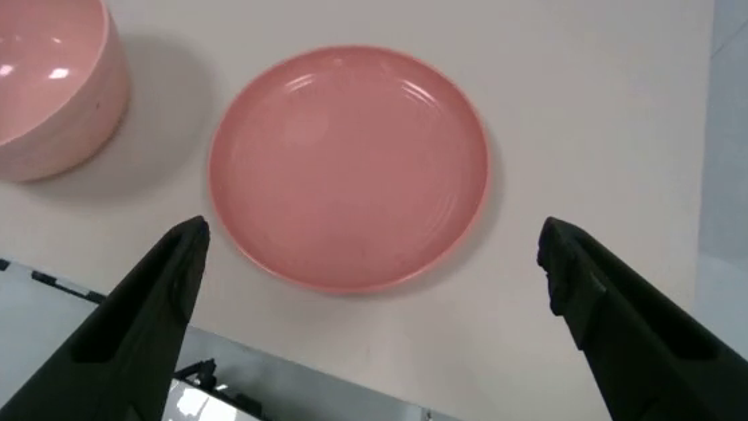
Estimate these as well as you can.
(1) I want to know how far the pink plate at pixel column 349, row 164 is from the camera. Reply in plain English.
Solution: 11.4 inches.
(2) Is the breadth of the pink plate at pixel column 349, row 164 smaller than 5 inches? Reply YES or NO.
Solution: NO
(3) How far into the scene is the pink bowl at pixel column 7, row 81, counting from the camera? Reply in plain English.
Solution: That's 12.3 inches.
